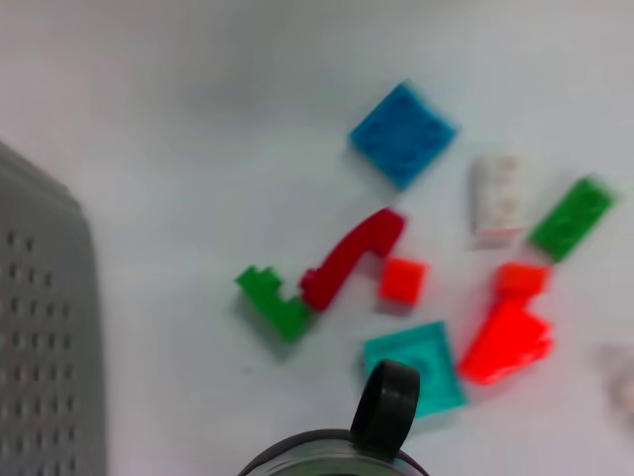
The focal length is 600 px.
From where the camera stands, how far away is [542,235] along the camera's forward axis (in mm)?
234

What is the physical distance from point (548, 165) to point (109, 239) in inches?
7.11

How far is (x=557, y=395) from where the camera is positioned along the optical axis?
227 mm

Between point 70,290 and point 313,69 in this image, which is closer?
point 70,290

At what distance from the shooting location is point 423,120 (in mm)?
241

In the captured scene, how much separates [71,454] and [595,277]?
199 mm

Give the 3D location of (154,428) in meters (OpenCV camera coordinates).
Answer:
(-0.062, 0.073, 0.239)

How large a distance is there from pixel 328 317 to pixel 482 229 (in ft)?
0.23

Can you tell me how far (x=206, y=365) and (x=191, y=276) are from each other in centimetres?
3.7

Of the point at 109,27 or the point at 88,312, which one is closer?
the point at 88,312

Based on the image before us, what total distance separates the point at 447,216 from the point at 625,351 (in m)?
0.08

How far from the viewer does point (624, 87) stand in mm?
241

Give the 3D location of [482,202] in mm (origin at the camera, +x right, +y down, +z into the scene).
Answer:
(67, -15, 236)

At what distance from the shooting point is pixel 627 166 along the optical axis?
23.6 centimetres

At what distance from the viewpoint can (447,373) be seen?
0.22 metres

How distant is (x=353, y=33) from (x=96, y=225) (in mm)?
135

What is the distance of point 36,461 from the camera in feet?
0.60

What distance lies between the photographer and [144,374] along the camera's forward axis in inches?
9.56

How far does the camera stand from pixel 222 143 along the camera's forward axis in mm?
255

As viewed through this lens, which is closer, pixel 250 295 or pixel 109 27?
pixel 250 295

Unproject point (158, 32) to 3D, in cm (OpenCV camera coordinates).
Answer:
(-6.7, -9.2, 26.7)
